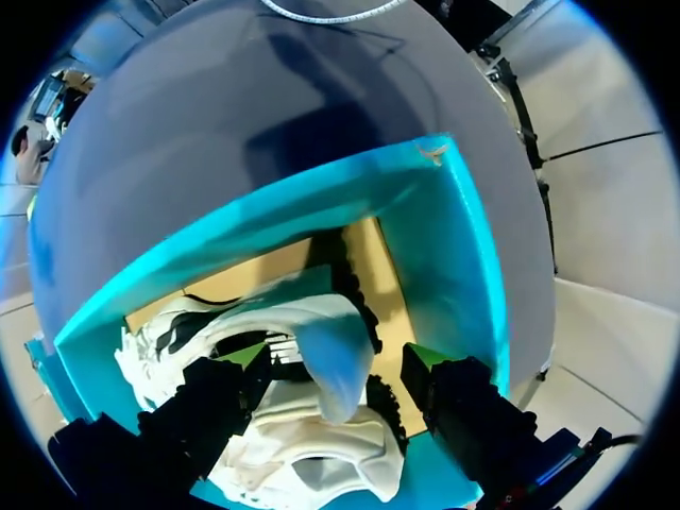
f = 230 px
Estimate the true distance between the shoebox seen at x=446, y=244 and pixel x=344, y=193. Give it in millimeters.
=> ~46 millimeters
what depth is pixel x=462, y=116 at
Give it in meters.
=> ~0.190 meters
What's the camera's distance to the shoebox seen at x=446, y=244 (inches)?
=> ~3.3 inches
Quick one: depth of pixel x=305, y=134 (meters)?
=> ~0.192 meters
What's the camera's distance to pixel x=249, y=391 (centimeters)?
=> ~7.2 centimeters
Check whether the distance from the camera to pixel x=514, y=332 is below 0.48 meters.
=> yes
